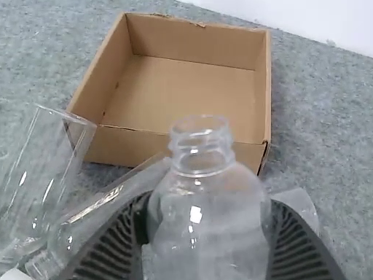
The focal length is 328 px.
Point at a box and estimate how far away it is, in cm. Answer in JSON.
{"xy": [111, 80], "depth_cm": 32.6}
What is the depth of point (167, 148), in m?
0.255
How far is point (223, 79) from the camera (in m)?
0.364
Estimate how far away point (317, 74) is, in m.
0.387
